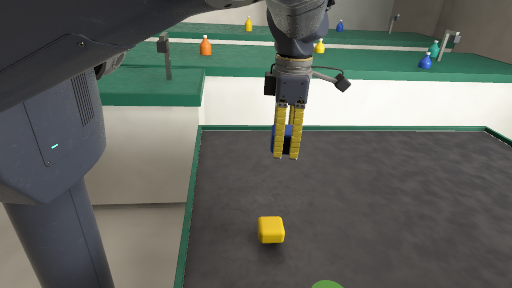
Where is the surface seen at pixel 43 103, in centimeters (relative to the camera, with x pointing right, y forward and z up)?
(-34.3, 47.2, 6.5)

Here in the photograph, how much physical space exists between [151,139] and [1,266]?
1041 millimetres

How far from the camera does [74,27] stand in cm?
15.6

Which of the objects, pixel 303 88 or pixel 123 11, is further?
pixel 303 88

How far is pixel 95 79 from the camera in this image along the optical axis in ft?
2.139

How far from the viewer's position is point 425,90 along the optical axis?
2.517 metres

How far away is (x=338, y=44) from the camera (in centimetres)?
384.2

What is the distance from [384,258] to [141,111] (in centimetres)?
146.4

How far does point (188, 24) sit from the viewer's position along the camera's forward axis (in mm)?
4203

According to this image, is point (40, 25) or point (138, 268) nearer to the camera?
point (40, 25)

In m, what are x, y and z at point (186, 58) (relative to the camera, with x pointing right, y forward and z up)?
(-0.574, 2.415, 0.706)

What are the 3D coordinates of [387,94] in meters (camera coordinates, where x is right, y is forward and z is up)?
(1.123, 2.497, 0.423)

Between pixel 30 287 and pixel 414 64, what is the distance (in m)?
3.224

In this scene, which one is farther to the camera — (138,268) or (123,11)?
(138,268)

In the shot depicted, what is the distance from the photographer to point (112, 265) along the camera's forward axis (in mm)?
1638

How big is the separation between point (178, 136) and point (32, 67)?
1.651m

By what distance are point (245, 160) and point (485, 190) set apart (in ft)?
2.595

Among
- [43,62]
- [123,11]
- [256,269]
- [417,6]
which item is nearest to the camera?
[123,11]

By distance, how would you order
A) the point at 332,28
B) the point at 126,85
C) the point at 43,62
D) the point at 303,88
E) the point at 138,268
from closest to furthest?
the point at 43,62 → the point at 303,88 → the point at 138,268 → the point at 126,85 → the point at 332,28

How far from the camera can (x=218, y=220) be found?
2.509ft

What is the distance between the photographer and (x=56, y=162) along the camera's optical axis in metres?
0.516

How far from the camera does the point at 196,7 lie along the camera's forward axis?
160mm

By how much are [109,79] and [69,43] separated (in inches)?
74.17
